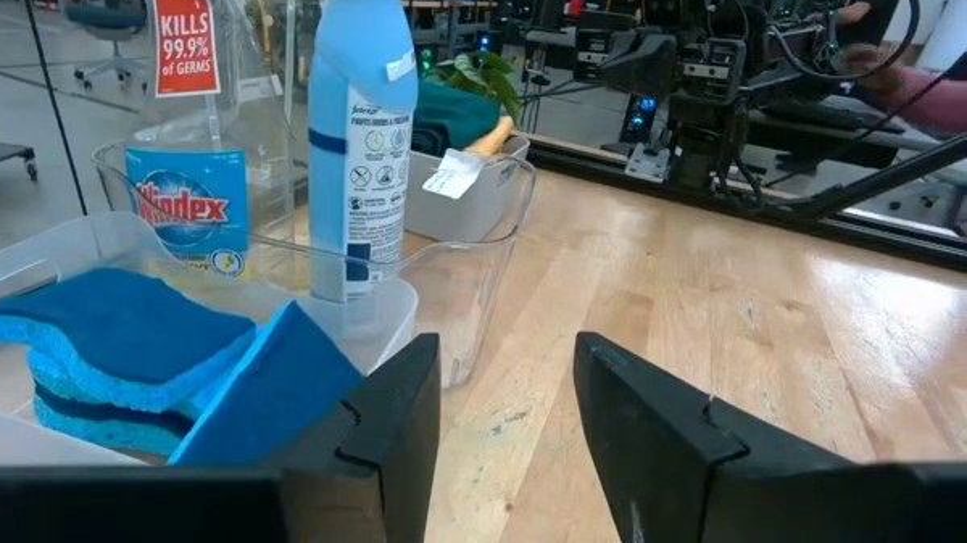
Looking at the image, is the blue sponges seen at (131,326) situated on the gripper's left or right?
That's left.
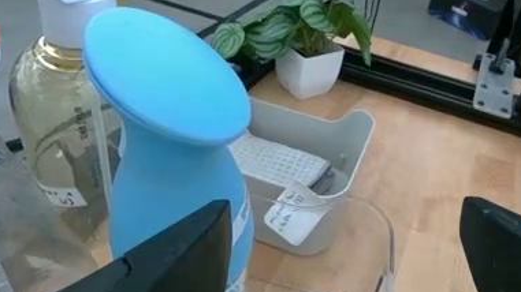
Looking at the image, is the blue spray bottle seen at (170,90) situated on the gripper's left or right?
That's left.
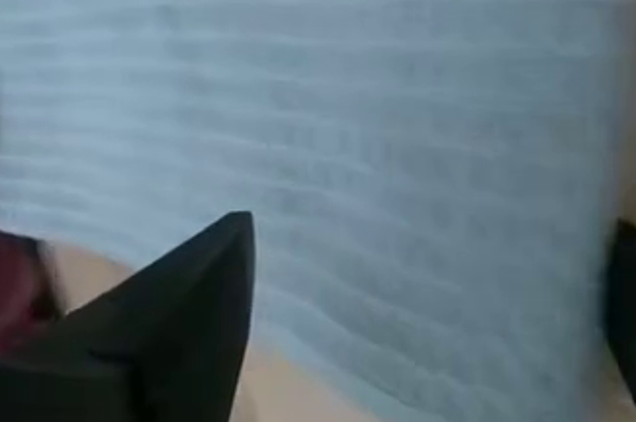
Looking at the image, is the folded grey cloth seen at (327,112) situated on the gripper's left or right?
That's left.
